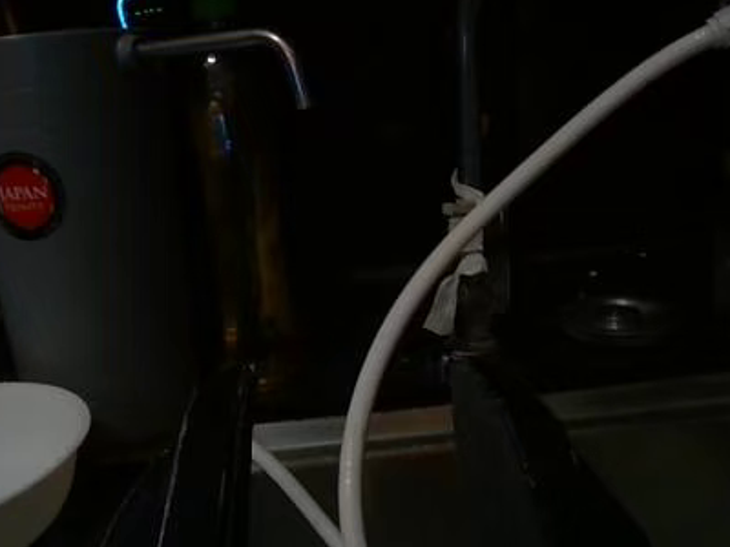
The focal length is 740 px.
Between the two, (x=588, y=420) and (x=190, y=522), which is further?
(x=588, y=420)

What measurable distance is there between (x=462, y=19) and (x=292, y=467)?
0.297m

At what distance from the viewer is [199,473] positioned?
2.96 inches

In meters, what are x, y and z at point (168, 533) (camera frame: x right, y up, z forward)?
(-0.019, -0.025, 0.068)

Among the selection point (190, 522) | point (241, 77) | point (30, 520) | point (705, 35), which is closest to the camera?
point (190, 522)

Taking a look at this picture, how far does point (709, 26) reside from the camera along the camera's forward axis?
1.224 feet

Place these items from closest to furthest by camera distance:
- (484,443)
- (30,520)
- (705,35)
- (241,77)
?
(484,443) → (30,520) → (705,35) → (241,77)

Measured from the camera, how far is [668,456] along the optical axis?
0.471 metres

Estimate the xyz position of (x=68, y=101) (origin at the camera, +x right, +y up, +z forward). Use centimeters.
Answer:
(-15.5, 9.0, 37.3)

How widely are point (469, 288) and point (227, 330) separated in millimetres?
163

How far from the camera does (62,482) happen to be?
0.330 m

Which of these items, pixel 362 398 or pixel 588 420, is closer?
pixel 362 398

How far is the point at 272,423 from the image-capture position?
0.485 meters

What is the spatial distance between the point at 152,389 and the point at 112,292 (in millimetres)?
69

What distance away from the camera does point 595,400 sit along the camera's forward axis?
48.3 centimetres

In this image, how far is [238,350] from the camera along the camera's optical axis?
49.8cm

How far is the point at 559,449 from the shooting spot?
84 mm

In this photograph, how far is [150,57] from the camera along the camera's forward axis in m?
0.384

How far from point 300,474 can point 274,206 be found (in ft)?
0.566

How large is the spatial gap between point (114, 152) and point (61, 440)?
156mm

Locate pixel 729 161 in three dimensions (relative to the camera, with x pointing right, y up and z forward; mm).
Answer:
(254, 79, 540)

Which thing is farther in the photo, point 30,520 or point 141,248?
point 141,248

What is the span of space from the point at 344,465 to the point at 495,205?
15.4cm
